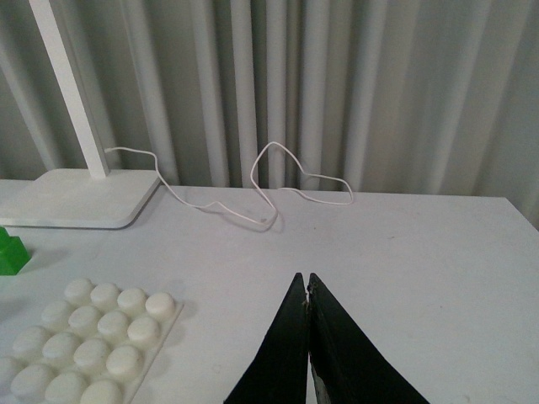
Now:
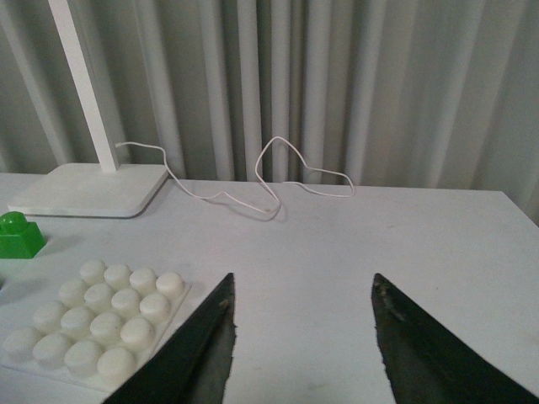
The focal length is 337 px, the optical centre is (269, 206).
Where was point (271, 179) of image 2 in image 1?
[267, 185]
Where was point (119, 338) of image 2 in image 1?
[104, 369]
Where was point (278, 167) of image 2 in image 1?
[274, 172]
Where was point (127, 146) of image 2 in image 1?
[117, 151]
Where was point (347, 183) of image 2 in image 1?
[346, 189]
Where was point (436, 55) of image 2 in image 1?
[439, 57]
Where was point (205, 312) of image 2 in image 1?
on the gripper
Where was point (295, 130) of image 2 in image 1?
[292, 134]
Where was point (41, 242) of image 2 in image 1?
[25, 257]
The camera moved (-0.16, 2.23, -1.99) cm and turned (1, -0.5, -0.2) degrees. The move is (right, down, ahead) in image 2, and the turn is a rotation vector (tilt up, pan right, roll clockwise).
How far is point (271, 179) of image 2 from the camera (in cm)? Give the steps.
In image 1: (267, 185)
Lens distortion: small
Without the rotation = (267, 185) rotated by (-1, 0.5, 0.2) degrees = (270, 191)
Disparity in y = 191 − 179 = 12 px
Pixels from centre = 191 − 206 = -15 px
Depth = (focal length × move down − pixels from centre × move ahead) ÷ disparity = (337 × 2.23 − (-15) × (-1.99)) ÷ 12 = (751.51 − 29.85) ÷ 12 = 721.66 ÷ 12 = 60.1 cm
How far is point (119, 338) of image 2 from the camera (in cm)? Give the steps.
In image 1: (104, 369)
Lens distortion: small
Without the rotation = (104, 369) rotated by (-1, 0.5, 0.2) degrees = (106, 375)
Disparity in y = 375 − 338 = 37 px
Pixels from centre = 375 − 206 = 169 px
Depth = (focal length × move down − pixels from centre × move ahead) ÷ disparity = (337 × 2.23 − 169 × (-1.99)) ÷ 37 = (751.51 − (-336.31)) ÷ 37 = 1087.82 ÷ 37 = 29.4 cm
